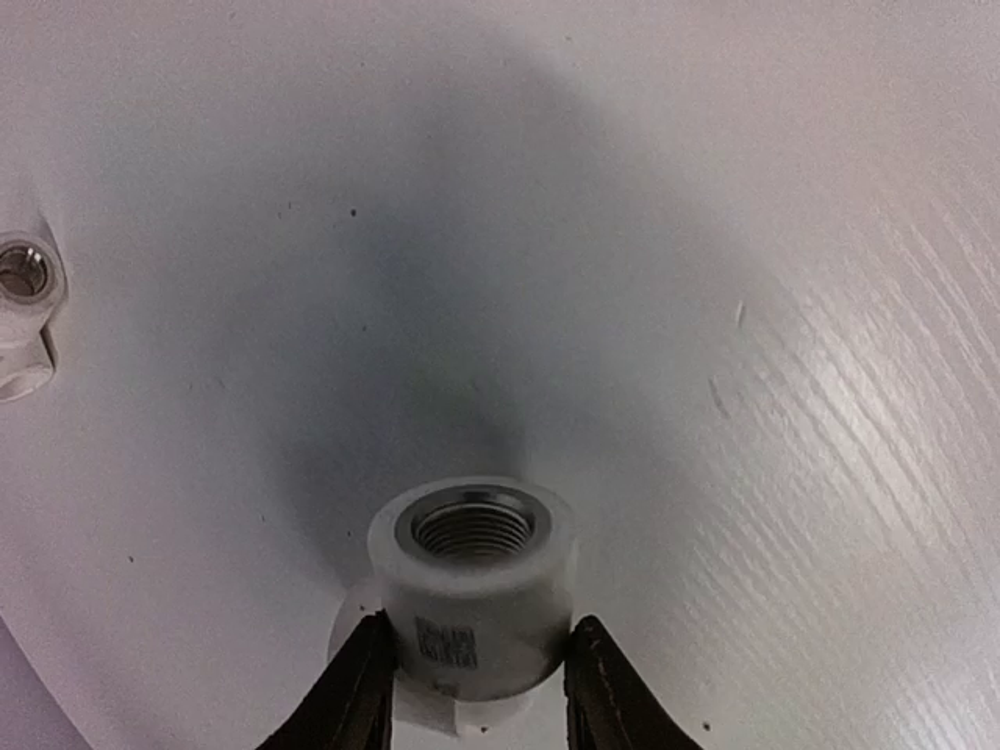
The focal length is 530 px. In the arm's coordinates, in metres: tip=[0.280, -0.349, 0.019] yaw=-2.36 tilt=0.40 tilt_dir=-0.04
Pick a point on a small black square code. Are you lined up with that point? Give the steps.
Small black square code: at (449, 647)
Going straight down, the gripper lands at: (487, 635)
Gap right in the image ≈ -0.001 m
Gap up in the image ≈ 0.008 m, ignoring height (the point only appears below the landing spot because of the viewpoint)
Image right, in the arm's axes = (cos(yaw), sin(yaw)) = (cos(-2.36), sin(-2.36)) = (-0.710, -0.704)
Image up, in the arm's axes = (-sin(yaw), cos(yaw)) = (0.704, -0.710)
Move = gap right · image right + gap up · image up = -0.001 · (-0.710, -0.704) + 0.008 · (0.704, -0.710) = (0.006, -0.005) m
Target = tip + move = (0.280, -0.349) + (0.006, -0.005) = (0.286, -0.354) m
Length of the move = √(0.006² + (-0.005)²) = 0.008 m
Lined up (within 0.02 m)? 0.008 < 0.02, so yes
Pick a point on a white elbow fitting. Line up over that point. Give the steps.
White elbow fitting: at (435, 577)
Going straight down, the gripper lands at: (487, 635)
Gap right in the image ≈ -0.004 m
Gap up in the image ≈ 0.021 m
Image right, in the arm's axes = (cos(yaw), sin(yaw)) = (cos(-2.36), sin(-2.36)) = (-0.710, -0.704)
Image up, in the arm's axes = (-sin(yaw), cos(yaw)) = (0.704, -0.710)
Move = gap right · image right + gap up · image up = -0.004 · (-0.710, -0.704) + 0.021 · (0.704, -0.710) = (0.018, -0.012) m
Target = tip + move = (0.280, -0.349) + (0.018, -0.012) = (0.298, -0.361) m
Length of the move = √(0.018² + (-0.012)²) = 0.022 m
Lined up before the move (within 0.02 m)? 0.022 ≥ 0.02, so no
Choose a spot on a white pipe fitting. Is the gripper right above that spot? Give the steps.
White pipe fitting: at (33, 277)
Going straight down, the gripper lands at: (487, 635)
Gap right in the image ≈ -0.181 m
Gap up in the image ≈ 0.076 m
Image right, in the arm's axes = (cos(yaw), sin(yaw)) = (cos(-2.36), sin(-2.36)) = (-0.710, -0.704)
Image up, in the arm's axes = (-sin(yaw), cos(yaw)) = (0.704, -0.710)
Move = gap right · image right + gap up · image up = -0.181 · (-0.710, -0.704) + 0.076 · (0.704, -0.710) = (0.182, 0.073) m
Target = tip + move = (0.280, -0.349) + (0.182, 0.073) = (0.462, -0.276) m
Length of the move = √(0.182² + 0.073²) = 0.196 m
Lined up (within 0.02 m)? 0.196 ≥ 0.02, so no
